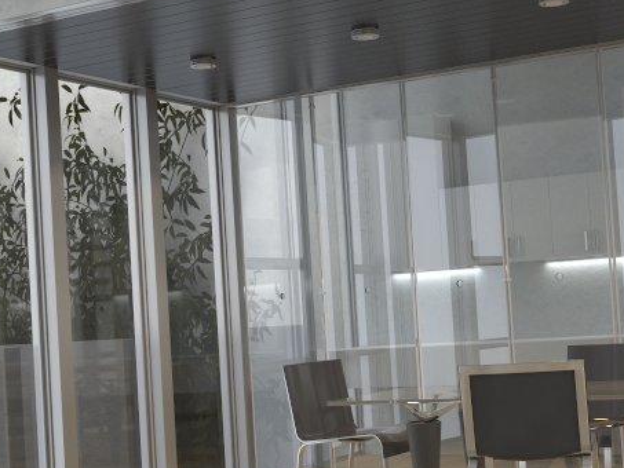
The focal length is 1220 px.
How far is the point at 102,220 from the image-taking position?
760cm

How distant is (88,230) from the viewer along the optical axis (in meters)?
7.48

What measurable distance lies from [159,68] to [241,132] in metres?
1.44

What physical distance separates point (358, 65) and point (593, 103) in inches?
56.9

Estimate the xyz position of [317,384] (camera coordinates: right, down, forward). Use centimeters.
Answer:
(3, 84, 677)

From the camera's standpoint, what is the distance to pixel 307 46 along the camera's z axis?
272 inches

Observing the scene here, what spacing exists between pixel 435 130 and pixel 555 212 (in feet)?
3.22

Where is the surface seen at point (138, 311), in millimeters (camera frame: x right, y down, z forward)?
(-1099, 496, 7818)

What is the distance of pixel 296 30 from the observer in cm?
654

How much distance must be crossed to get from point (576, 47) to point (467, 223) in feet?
4.20

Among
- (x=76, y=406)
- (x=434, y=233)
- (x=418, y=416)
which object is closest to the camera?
(x=418, y=416)

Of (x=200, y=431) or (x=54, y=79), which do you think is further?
(x=200, y=431)

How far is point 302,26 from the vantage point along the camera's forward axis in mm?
6452

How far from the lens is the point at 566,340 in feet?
24.2

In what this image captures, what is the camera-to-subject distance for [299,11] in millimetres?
6127

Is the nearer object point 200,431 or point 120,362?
point 120,362

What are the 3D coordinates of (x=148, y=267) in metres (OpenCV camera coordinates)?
(-1.04, 0.22, 7.85)

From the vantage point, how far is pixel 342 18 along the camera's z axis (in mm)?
6316

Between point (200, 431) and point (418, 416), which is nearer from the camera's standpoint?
point (418, 416)

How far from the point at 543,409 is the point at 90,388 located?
126 inches

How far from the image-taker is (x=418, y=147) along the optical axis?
26.1 feet

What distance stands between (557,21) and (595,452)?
2.38 meters

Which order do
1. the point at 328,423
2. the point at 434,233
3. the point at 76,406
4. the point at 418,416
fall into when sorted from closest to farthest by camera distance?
the point at 418,416 → the point at 328,423 → the point at 76,406 → the point at 434,233
